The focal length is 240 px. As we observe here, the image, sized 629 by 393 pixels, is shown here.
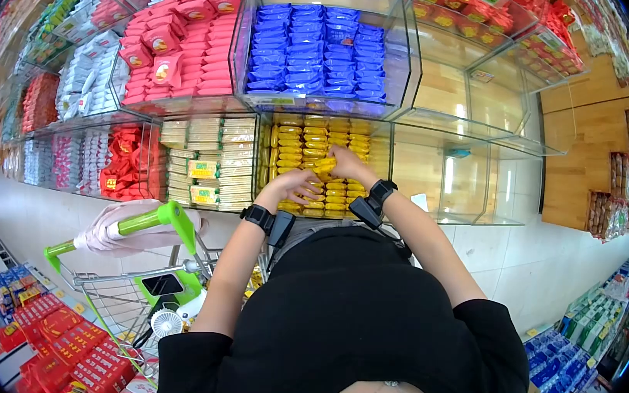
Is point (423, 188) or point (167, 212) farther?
point (423, 188)

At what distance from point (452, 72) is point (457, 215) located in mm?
486

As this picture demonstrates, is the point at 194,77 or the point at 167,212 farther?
the point at 194,77

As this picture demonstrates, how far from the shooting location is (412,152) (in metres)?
0.74

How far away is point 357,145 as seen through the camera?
0.67m

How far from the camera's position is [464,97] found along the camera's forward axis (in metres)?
0.57

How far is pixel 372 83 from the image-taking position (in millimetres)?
465

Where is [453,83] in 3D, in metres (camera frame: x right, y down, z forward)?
(0.421, -0.335, 0.564)

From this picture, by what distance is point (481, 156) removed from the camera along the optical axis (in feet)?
2.45

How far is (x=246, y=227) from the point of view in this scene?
399 millimetres

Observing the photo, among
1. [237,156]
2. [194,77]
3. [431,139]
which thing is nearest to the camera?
[194,77]

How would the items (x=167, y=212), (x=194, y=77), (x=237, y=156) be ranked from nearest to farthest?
(x=167, y=212) → (x=194, y=77) → (x=237, y=156)

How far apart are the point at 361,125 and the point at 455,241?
1107 mm

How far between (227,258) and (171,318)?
1.083 feet

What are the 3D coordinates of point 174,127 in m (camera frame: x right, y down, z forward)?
(-0.366, -0.181, 0.525)

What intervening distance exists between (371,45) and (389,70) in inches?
2.89

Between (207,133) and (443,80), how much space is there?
679 mm

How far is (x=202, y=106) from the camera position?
50.8cm

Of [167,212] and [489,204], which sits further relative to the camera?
[489,204]

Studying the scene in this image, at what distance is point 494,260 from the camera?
4.265ft

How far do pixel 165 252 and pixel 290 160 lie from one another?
139.4 centimetres

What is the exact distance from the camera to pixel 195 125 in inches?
20.53

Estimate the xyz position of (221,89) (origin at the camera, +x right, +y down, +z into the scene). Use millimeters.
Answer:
(-170, -196, 380)
